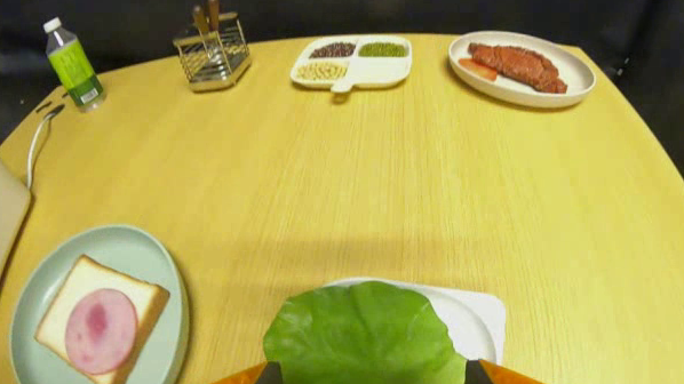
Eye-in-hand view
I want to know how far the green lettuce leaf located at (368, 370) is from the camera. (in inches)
Approximately 6.8in.
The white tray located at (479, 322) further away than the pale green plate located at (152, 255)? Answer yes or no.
No.
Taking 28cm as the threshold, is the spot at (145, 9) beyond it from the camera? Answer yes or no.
Yes.
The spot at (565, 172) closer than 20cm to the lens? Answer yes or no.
No.
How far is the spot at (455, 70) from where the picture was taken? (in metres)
Approximately 0.426m.
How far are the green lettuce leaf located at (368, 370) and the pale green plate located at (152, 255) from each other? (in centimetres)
Approximately 20.8cm.
